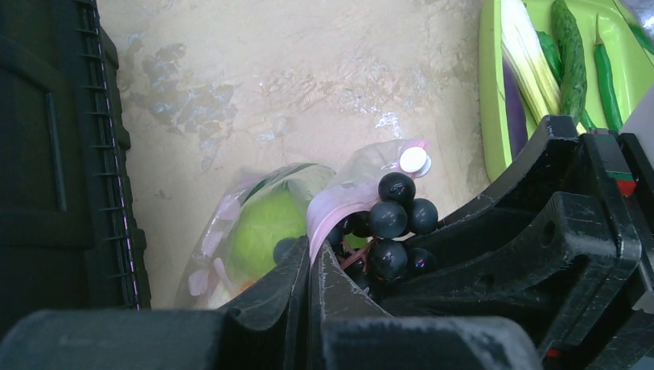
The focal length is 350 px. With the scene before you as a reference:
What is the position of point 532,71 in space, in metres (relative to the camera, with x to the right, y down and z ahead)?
(0.273, -0.152, 0.455)

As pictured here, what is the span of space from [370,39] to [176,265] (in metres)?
0.381

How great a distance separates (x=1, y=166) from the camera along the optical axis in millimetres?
210

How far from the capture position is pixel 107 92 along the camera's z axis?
1.035 feet

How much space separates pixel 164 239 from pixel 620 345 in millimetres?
403

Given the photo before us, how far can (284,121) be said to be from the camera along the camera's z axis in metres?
0.441

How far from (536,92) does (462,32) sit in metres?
0.134

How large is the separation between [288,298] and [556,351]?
0.120m

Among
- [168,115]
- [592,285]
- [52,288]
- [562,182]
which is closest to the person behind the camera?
[592,285]

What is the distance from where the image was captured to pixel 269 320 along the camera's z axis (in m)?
0.066

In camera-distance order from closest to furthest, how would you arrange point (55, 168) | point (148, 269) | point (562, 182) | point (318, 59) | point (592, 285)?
1. point (592, 285)
2. point (562, 182)
3. point (55, 168)
4. point (148, 269)
5. point (318, 59)

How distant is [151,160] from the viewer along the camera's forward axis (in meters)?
0.413

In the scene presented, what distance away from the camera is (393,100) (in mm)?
463

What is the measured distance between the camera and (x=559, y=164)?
13.2 cm

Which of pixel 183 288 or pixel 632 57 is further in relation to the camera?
pixel 632 57

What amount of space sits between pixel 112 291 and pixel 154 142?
201 millimetres

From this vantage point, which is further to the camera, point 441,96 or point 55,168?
point 441,96

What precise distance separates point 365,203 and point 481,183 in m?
0.337

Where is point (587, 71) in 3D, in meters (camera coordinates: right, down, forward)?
(0.385, -0.167, 0.503)

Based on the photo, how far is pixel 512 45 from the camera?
45.6 centimetres

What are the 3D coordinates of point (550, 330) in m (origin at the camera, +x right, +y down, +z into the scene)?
(0.076, 0.049, 0.115)

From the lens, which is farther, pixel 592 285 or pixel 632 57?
pixel 632 57

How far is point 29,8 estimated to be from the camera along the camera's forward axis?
267 millimetres
